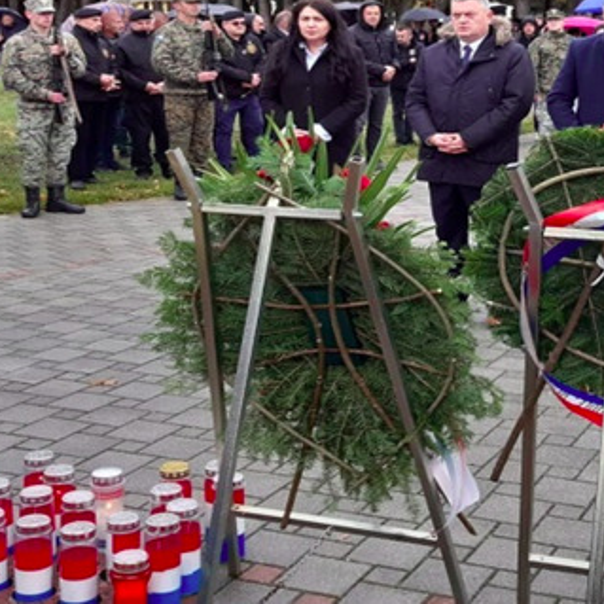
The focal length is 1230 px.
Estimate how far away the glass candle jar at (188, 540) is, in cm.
364.5
